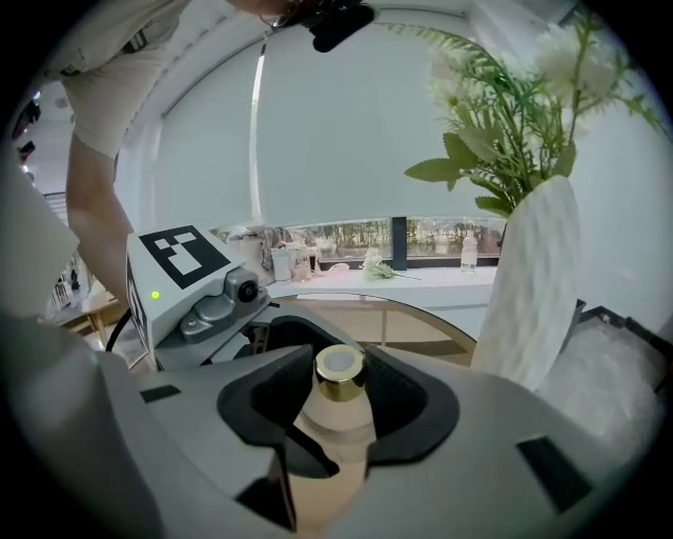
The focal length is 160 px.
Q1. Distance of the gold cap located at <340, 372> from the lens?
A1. 9 cm

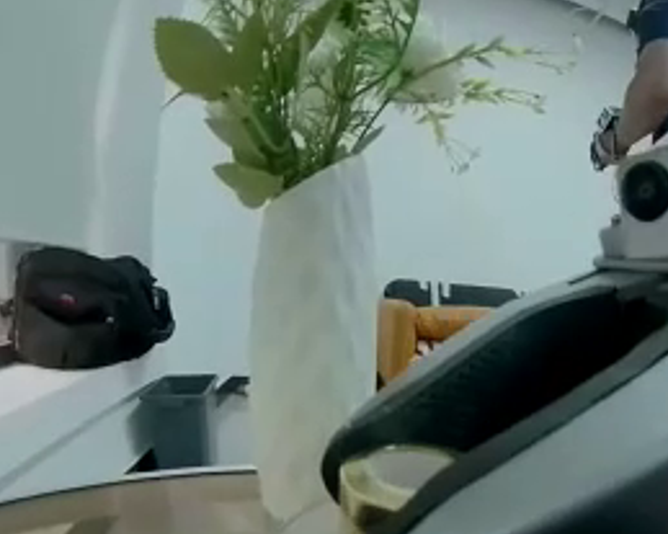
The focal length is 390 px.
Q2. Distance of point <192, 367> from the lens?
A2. 170 cm

